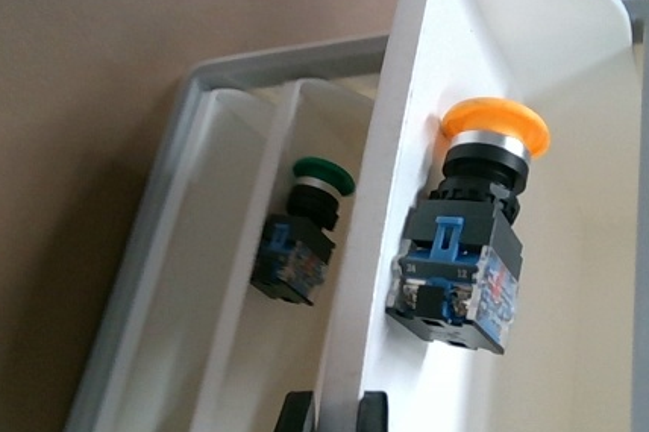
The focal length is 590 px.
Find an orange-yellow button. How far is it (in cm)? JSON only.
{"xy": [511, 118], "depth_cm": 20.5}
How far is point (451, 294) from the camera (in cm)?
17.3
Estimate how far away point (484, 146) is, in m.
0.20
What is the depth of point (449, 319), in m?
0.17
